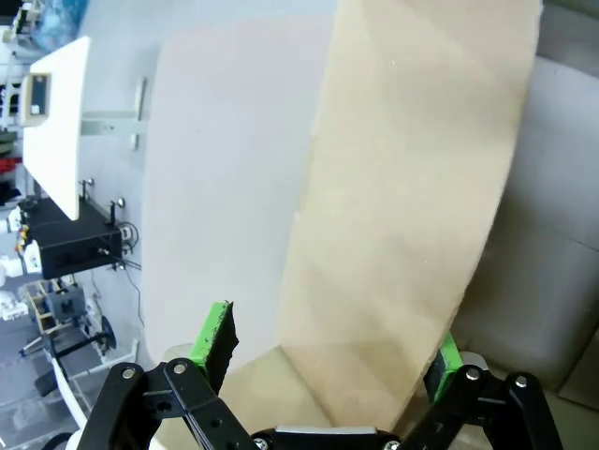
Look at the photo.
distance between pixel (551, 274) and pixel (161, 105) (centimeters): 51
pixel (61, 268) ↔ pixel (133, 116) distance (centimeters): 109
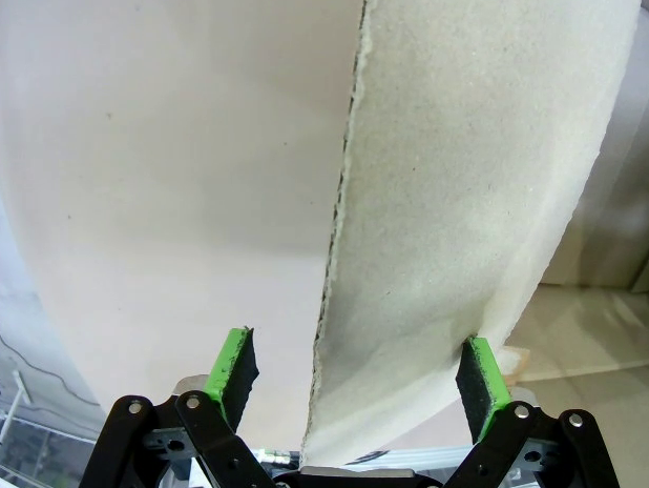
distance between pixel (612, 227) and pixel (29, 104) (centimeters): 47
pixel (39, 428) ↔ pixel (26, 343) distance (centimeters): 150
